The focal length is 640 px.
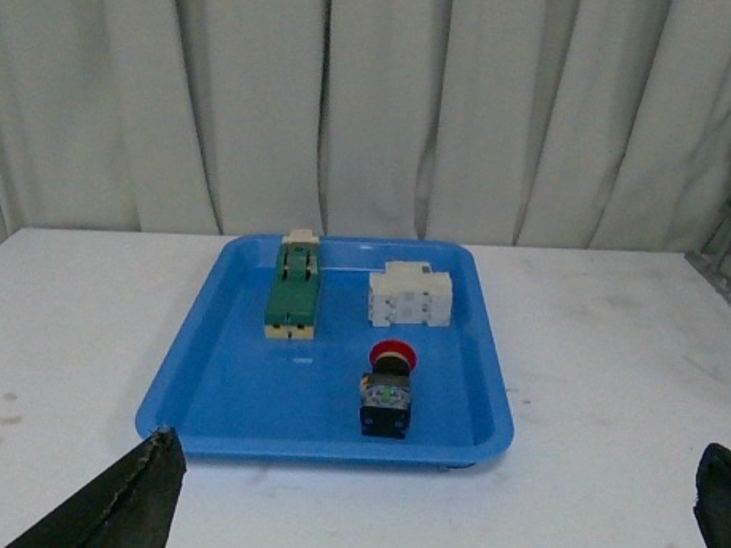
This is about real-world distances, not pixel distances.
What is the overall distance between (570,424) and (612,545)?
0.111 m

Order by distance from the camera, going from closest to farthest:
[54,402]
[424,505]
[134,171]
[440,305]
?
[424,505] → [54,402] → [440,305] → [134,171]

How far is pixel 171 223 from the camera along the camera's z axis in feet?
2.377

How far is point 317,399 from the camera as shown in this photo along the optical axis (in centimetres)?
50.2

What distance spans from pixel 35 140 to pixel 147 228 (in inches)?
5.74

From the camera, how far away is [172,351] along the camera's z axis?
1.645ft

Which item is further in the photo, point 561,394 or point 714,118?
point 714,118

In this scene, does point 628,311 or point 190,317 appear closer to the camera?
point 190,317

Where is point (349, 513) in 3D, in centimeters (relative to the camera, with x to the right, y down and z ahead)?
(-1.0, 15.5, 40.3)

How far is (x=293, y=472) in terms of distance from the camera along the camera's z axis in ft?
1.422

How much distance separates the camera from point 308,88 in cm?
64.4

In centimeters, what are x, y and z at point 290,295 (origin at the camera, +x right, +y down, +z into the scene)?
(-6.8, 2.0, 58.0)

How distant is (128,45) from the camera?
626 millimetres

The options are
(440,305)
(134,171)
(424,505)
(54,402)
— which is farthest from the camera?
(134,171)

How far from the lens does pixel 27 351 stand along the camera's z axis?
1.812 feet

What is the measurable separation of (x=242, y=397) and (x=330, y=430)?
8.0 centimetres

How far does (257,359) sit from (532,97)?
0.373 m

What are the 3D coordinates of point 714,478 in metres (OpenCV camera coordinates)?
(0.052, 0.031, 0.093)

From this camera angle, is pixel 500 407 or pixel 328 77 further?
pixel 328 77

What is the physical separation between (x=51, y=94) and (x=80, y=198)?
0.117 m

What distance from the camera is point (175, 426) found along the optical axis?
460mm

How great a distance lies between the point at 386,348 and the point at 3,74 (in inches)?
19.21

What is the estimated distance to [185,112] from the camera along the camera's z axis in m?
0.660
